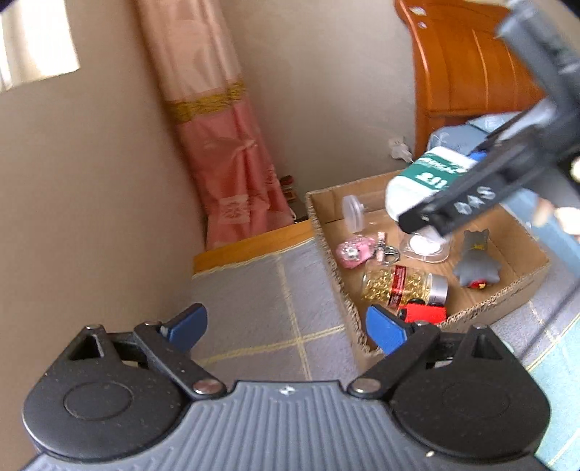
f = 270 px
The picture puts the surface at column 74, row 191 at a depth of 23.0 cm.
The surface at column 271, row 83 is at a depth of 87.7 cm.
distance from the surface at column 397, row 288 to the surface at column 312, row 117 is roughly 92.2 cm
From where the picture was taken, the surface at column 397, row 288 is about 25.0 cm away.
